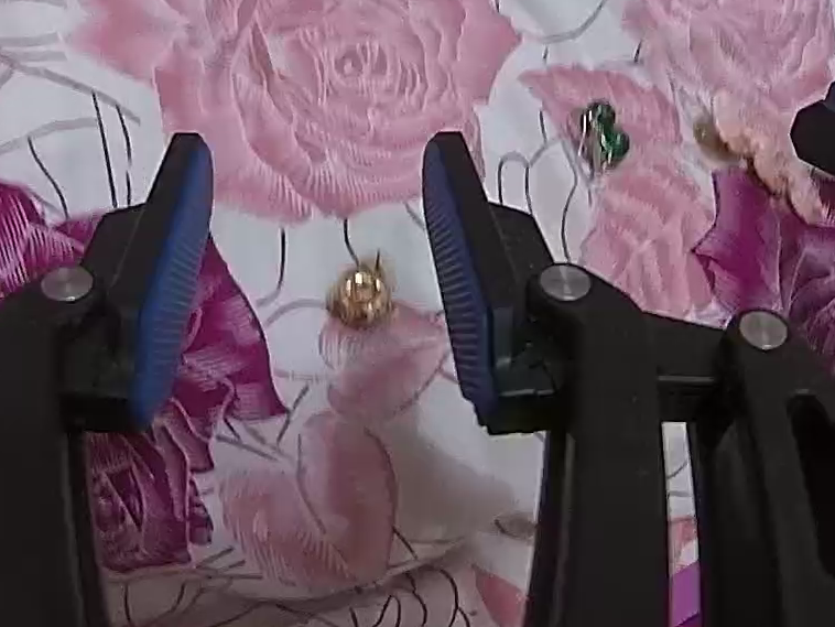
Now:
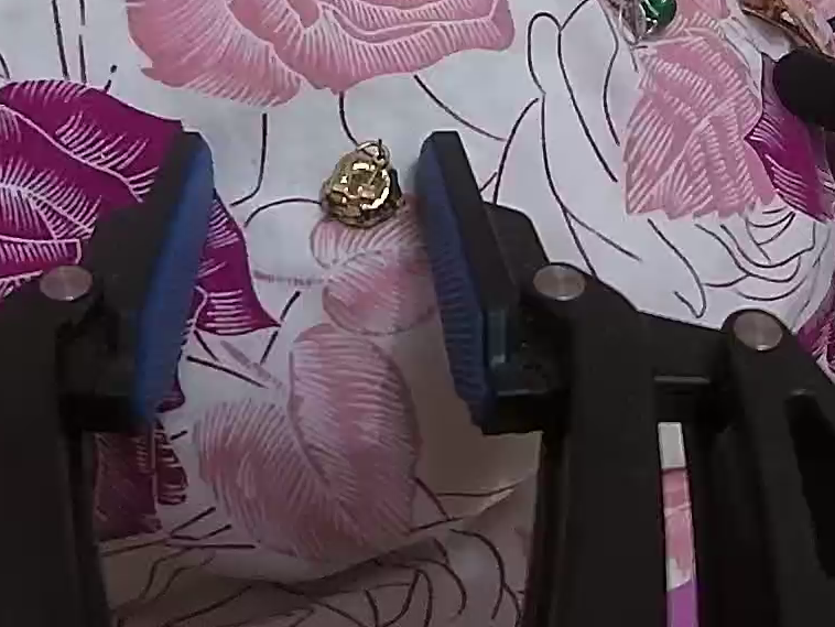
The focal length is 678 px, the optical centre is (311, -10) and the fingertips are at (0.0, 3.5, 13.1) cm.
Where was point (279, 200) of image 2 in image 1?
[294, 302]
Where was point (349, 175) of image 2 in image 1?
[351, 284]
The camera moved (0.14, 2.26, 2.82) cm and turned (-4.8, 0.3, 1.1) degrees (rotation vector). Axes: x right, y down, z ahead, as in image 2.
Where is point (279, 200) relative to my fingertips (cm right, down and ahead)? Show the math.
Same point in image 1: (294, 302)
Lens distortion: too large to triangulate
Estimated depth ≈ 11.1 cm
Right of the camera ≈ -0.6 cm
Down from the camera ≈ 3.6 cm
From the fingertips = (right, down, depth) − fingertips = (-0.6, 3.6, 11.1) − (0.0, 3.5, 13.1) = (-0.6, 0.1, -2.0) cm
Is that point where the fingertips would close? yes
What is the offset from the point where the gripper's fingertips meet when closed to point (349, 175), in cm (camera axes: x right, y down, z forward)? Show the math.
Same point in image 1: (351, 284)
Lens distortion: too large to triangulate
Estimated depth ≈ 11.5 cm
Right of the camera = (x − centre x) × depth / focal length = (349 − 311) × 11.5 / 678 = 0.6 cm
Down from the camera = (y − centre y) × depth / focal length = (175 − (-10)) × 11.5 / 678 = 3.1 cm
From the fingertips = (right, down, depth) − fingertips = (0.6, 3.1, 11.5) − (0.0, 3.5, 13.1) = (0.6, -0.4, -1.6) cm
Is that point where the fingertips would close? yes
